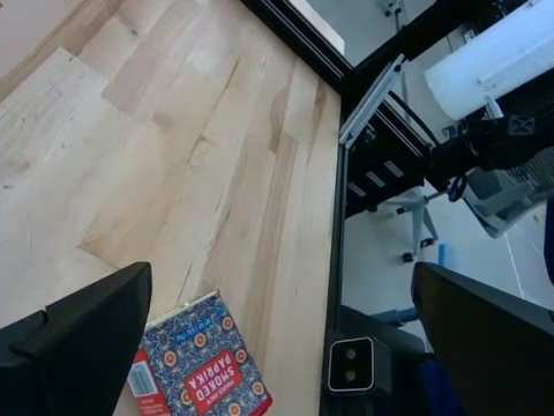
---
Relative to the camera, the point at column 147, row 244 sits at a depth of 10.5 inches.
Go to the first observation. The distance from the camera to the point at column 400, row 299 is 84.0 inches.
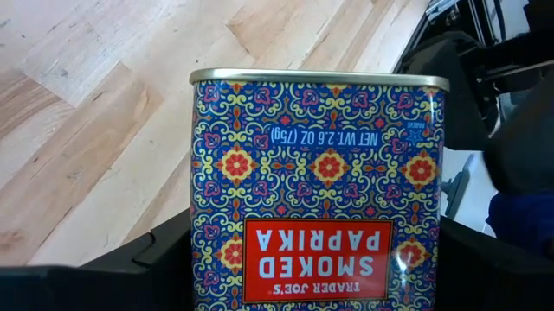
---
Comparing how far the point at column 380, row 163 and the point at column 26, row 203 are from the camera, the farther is the point at column 26, row 203.
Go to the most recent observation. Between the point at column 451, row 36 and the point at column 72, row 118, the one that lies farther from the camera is the point at column 72, row 118.
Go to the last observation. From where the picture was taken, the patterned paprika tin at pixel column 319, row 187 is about 2.6 inches away.
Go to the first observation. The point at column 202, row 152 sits 13.5 inches from the camera.
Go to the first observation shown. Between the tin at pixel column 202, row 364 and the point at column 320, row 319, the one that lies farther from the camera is the point at column 320, row 319.
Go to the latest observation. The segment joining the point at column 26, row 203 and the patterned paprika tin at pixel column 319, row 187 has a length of 8.9 inches.
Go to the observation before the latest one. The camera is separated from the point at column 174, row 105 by 13.5 inches.
